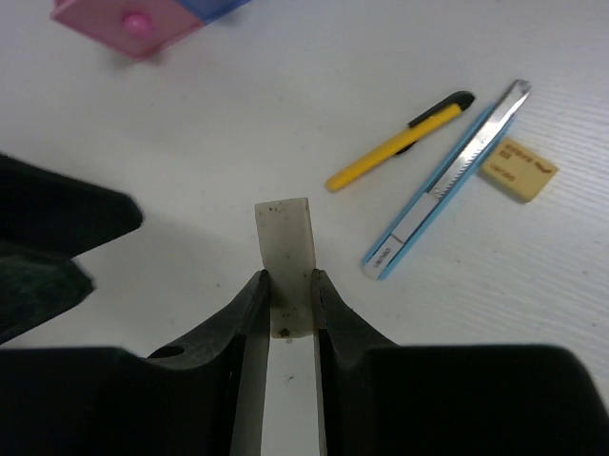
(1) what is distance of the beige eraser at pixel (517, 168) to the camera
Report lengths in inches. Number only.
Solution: 8.0
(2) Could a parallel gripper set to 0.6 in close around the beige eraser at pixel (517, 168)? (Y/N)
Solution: N
